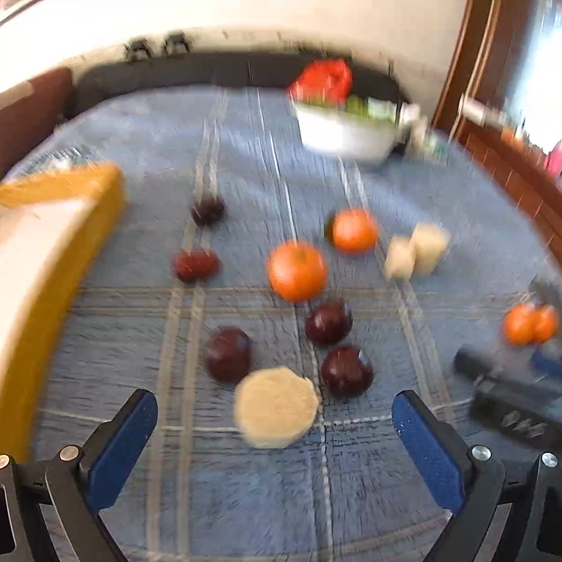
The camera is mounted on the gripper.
Looking at the image, the orange located at 295,266 is positioned relative to the pale peeled chunk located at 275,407 in this vertical direction: up.
Pushing the orange located at 295,266 to the red bag located at 326,79 moves it, in depth from the camera, farther
Pushing the orange located at 295,266 to the pale peeled chunk moves it, in depth from the camera, closer
Sliding the red bag located at 326,79 over to the orange located at 295,266 would move it in the image in this vertical direction: down.
